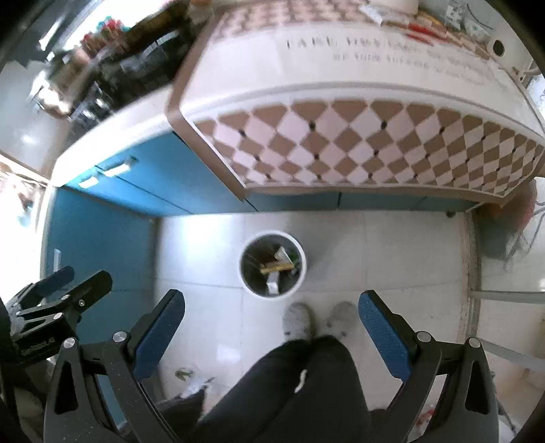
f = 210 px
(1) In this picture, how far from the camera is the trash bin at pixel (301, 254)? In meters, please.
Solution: approximately 0.708 m
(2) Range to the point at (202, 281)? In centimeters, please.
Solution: approximately 106.1 cm
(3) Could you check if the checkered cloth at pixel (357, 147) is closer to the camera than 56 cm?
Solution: yes
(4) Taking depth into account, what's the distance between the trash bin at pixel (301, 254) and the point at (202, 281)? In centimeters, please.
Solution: approximately 62.0 cm
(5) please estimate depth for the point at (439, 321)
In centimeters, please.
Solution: approximately 73.8 cm
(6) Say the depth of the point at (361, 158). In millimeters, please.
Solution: approximately 374 mm
